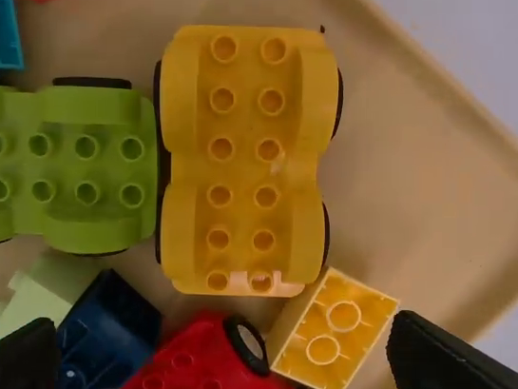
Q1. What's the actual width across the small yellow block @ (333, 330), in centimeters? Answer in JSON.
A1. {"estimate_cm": 3.7}

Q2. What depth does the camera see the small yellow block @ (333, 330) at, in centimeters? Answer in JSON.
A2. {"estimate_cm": 14.4}

